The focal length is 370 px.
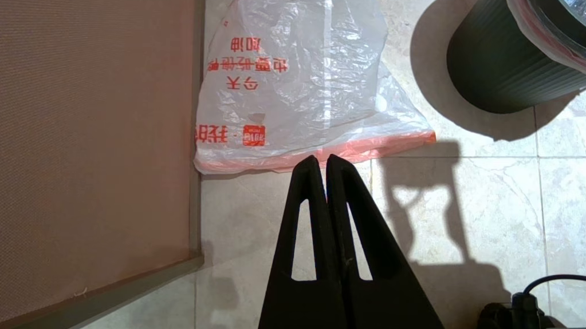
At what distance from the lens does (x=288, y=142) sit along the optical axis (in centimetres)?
60.7

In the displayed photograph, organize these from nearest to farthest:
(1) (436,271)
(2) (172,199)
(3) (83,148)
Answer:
(3) (83,148) → (2) (172,199) → (1) (436,271)

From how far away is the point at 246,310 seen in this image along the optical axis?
626 mm

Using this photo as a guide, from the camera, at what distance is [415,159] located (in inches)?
26.73

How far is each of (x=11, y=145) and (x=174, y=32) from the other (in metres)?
0.357

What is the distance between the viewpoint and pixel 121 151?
0.364 m

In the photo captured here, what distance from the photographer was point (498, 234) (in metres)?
0.660

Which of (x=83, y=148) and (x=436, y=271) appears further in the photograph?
(x=436, y=271)

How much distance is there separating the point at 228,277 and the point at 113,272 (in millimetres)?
314

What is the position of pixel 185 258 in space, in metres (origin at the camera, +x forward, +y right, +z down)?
(0.564, -0.164, 0.143)

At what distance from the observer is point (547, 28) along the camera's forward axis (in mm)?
434

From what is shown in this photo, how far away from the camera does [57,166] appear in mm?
264

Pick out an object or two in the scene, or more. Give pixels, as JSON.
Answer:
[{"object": "black cable", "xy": [580, 277]}]

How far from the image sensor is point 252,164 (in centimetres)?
60.7

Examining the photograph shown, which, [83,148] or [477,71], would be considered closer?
[83,148]

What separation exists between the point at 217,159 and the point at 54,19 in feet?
1.124

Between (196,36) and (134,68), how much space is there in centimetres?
27.0

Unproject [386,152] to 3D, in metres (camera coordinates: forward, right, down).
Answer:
(0.675, 0.166, -0.021)
